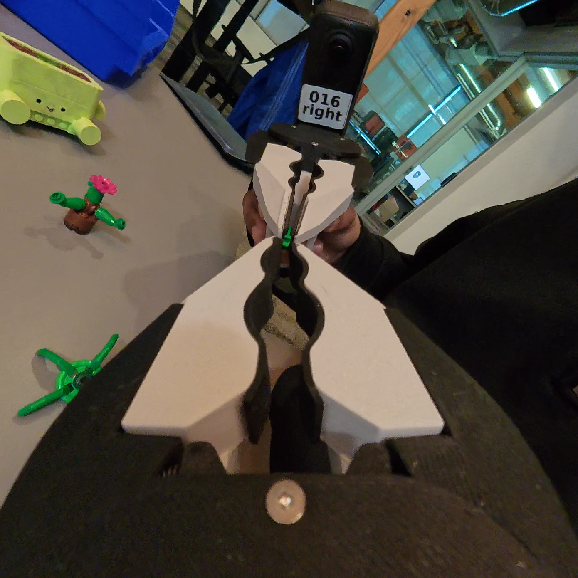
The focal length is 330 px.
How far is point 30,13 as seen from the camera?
1.028 feet

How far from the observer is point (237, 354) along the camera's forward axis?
0.265 feet

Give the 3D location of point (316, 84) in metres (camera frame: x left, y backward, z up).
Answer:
(-0.022, -0.244, 0.155)

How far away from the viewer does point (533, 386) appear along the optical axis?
0.661ft

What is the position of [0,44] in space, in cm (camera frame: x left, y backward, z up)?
(17.3, -19.6, 14.8)

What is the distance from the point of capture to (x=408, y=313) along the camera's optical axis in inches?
11.79

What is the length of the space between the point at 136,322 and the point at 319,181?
5.34 inches

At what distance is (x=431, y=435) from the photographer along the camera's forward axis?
0.212ft

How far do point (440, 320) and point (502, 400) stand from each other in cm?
7.7

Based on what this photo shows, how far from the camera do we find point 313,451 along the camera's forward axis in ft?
0.682

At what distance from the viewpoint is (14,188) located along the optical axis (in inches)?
7.67

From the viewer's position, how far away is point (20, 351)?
14.8cm

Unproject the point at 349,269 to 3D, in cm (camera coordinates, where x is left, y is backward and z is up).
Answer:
(-6.6, -35.8, 2.2)

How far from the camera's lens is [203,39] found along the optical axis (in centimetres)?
141.5

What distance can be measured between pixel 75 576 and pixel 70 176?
257mm
